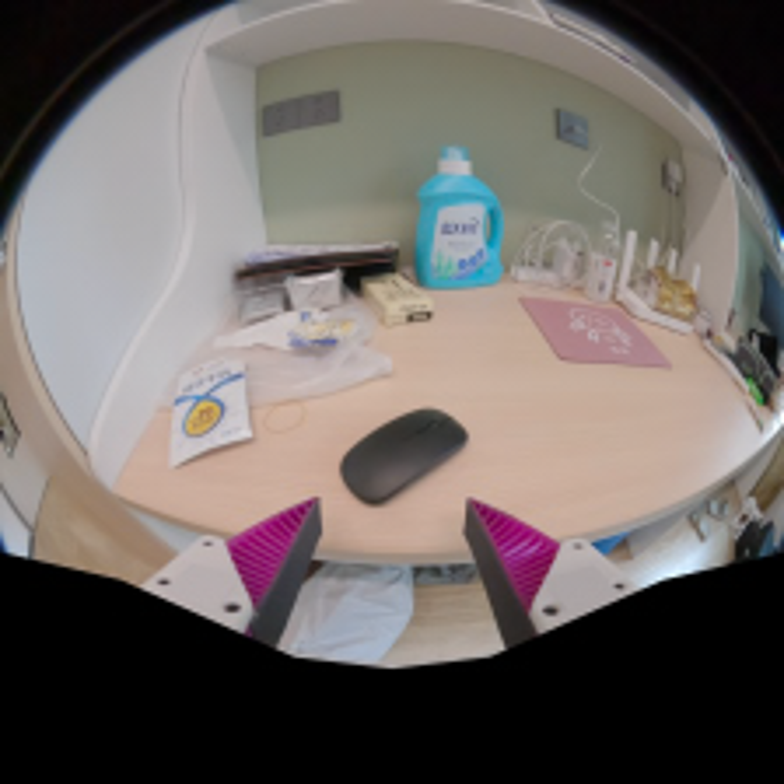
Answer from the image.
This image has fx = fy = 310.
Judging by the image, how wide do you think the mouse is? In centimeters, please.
approximately 5.0 cm
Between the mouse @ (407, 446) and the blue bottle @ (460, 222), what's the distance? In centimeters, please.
approximately 41.5 cm
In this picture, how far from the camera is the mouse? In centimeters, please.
approximately 24.0 cm
